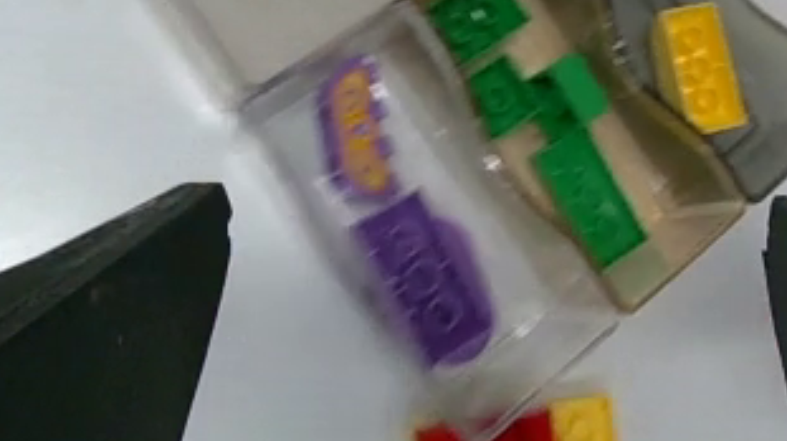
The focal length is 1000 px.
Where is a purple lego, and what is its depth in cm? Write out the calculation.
Position in the image: (421, 257)
Edge pixels: (391, 301), (472, 259)
Apparent size = √((472 - 391)² + (301 - 259)²) = 91 px
True size ≈ 3.7 cm
Depth = focal length × true size / apparent size = 1000 × 3.7 / 91 = 40.7 cm
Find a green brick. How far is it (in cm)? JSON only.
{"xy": [590, 201], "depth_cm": 46.9}
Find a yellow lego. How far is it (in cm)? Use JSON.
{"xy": [585, 429], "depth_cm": 45.2}
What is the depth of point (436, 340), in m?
0.389
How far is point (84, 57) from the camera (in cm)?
40.8
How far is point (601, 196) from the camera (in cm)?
46.9
